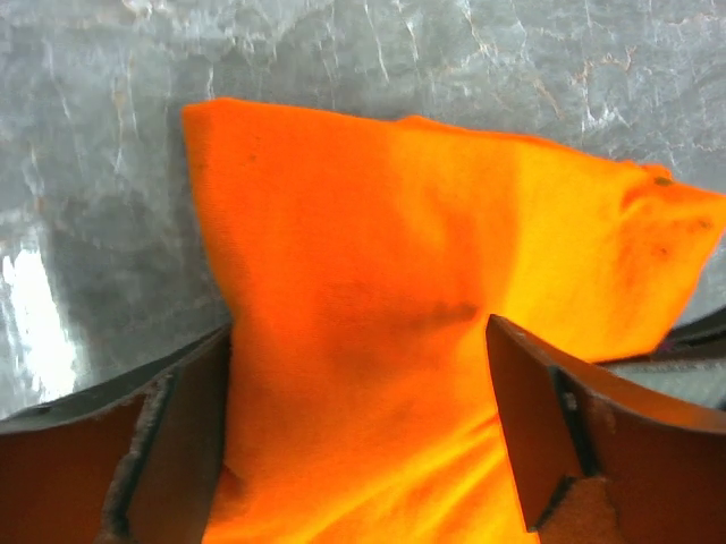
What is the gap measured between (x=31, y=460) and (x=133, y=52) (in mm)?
116

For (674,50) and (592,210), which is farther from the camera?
(674,50)

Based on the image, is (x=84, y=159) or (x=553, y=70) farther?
(x=553, y=70)

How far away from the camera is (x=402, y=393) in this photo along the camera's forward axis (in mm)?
155

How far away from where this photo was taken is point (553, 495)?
9.6cm

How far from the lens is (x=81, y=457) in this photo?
6.5cm

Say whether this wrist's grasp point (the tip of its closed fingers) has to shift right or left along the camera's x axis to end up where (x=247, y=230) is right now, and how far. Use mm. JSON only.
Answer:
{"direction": "left", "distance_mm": 35}

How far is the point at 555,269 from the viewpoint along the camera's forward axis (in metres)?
0.174

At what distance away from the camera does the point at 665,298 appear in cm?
18.8

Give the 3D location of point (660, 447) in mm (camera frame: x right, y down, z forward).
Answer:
(40, 24, 60)

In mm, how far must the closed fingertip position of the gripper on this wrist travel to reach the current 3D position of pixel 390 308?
12

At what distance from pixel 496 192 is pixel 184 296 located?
0.113 metres

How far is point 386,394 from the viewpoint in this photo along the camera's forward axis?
0.152 meters

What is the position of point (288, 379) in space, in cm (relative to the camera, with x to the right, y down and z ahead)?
(-2.5, 3.3, 14.0)

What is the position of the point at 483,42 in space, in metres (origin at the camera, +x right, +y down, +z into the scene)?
(0.047, -0.094, 0.179)

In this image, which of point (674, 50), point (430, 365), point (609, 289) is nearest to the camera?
point (430, 365)

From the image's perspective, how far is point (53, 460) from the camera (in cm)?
5.9

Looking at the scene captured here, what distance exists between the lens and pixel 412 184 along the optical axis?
15.2 centimetres

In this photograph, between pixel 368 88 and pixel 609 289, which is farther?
pixel 609 289

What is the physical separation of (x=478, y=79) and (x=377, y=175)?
0.071 metres

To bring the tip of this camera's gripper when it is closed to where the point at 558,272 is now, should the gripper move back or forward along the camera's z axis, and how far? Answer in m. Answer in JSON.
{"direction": "forward", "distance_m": 0.025}

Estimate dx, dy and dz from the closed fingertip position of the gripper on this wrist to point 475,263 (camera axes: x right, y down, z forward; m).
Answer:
(0.040, -0.022, 0.012)

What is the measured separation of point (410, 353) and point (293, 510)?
0.209ft

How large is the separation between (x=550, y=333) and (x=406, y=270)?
2.76 inches

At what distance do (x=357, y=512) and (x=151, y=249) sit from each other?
113 millimetres

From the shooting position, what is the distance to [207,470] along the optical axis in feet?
0.374

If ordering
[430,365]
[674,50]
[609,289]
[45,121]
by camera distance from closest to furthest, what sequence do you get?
[45,121]
[430,365]
[609,289]
[674,50]
